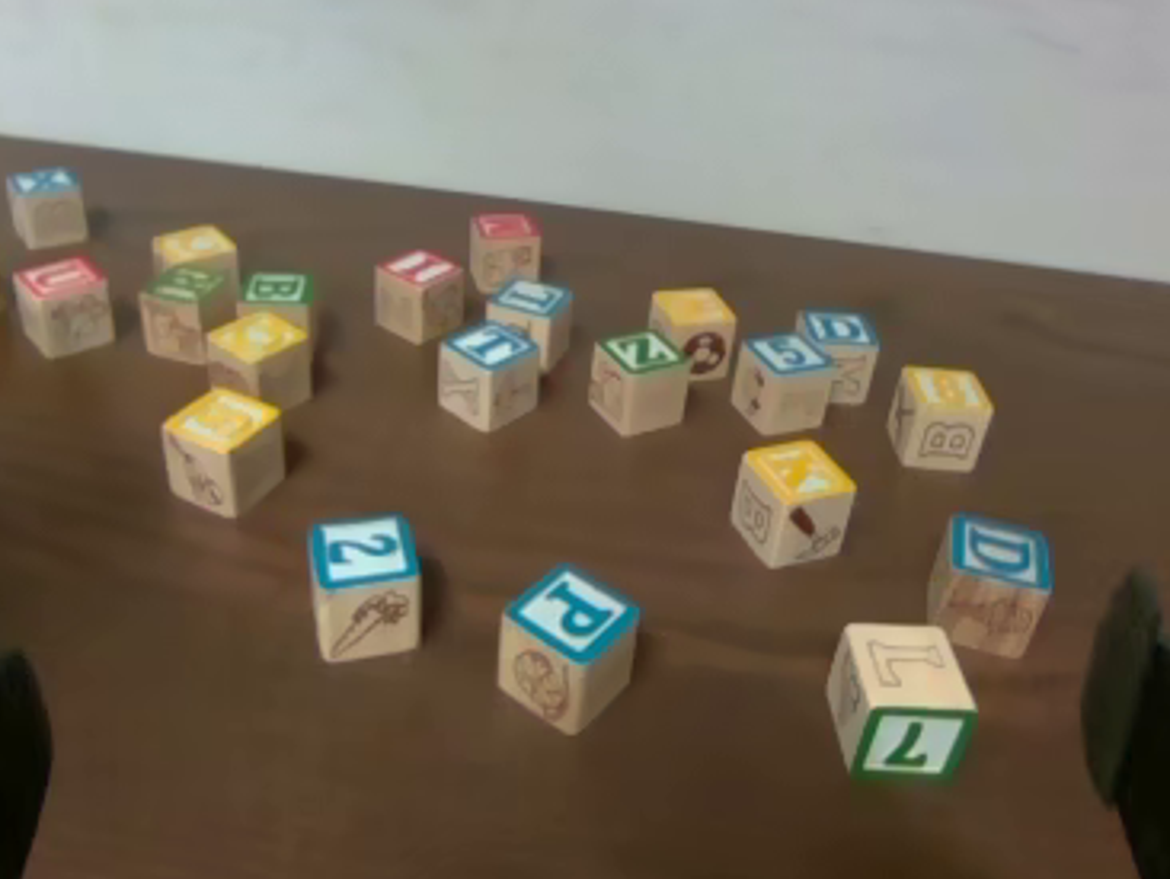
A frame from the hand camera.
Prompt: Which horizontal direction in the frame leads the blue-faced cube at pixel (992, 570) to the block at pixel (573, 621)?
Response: left

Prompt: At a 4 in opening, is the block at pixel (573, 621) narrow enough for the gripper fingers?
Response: yes

